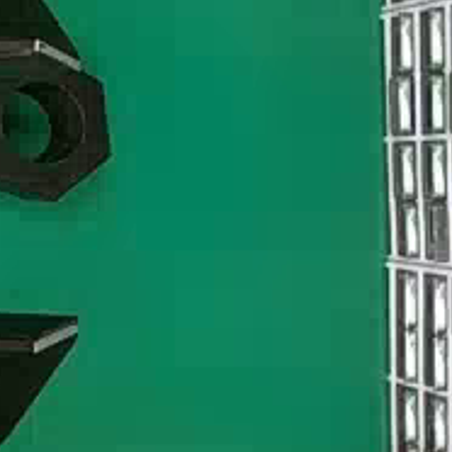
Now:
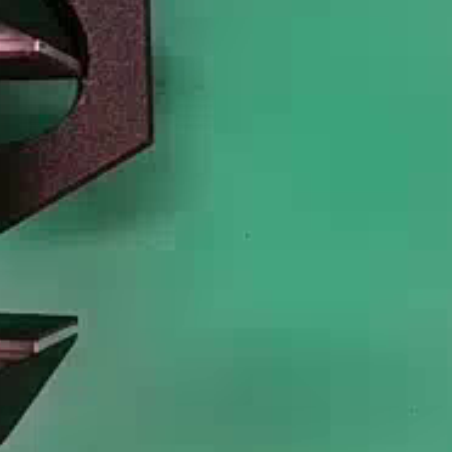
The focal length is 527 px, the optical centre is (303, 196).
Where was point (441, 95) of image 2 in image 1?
[231, 114]
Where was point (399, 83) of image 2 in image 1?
[208, 110]
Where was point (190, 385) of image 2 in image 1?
[118, 283]
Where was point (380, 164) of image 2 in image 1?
[203, 155]
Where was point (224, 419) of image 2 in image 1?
[137, 301]
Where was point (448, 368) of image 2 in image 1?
[252, 264]
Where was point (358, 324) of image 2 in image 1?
[201, 243]
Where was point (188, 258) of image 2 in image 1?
[109, 215]
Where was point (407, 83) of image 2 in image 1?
[212, 110]
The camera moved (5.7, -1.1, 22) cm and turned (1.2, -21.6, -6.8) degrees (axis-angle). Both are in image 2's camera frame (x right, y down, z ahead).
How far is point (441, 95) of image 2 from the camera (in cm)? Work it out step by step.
In image 1: (231, 114)
Lens distortion: small
With the camera's turn undone = (231, 114) rotated by (-1.2, 21.6, 6.8) degrees = (442, 128)
Shift in y = 128 - 95 = 33 px
Pixels from centre = 128 - 196 = -68 px
Depth = (focal length * move down - pixels from centre * move ahead) / shift = (527 * (-1.1) - (-68) * 22) / 33 = (-579.7 - (-1496)) / 33 = 916.3 / 33 = 27.8 cm
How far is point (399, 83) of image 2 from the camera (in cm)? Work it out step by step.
In image 1: (208, 110)
Lens distortion: small
With the camera's turn undone = (208, 110) rotated by (-1.2, 21.6, 6.8) degrees = (419, 122)
Shift in y = 122 - 83 = 39 px
Pixels from centre = 122 - 196 = -74 px
Depth = (focal length * move down - pixels from centre * move ahead) / shift = (527 * (-1.1) - (-74) * 22) / 39 = (-579.7 - (-1628)) / 39 = 1048.3 / 39 = 26.9 cm
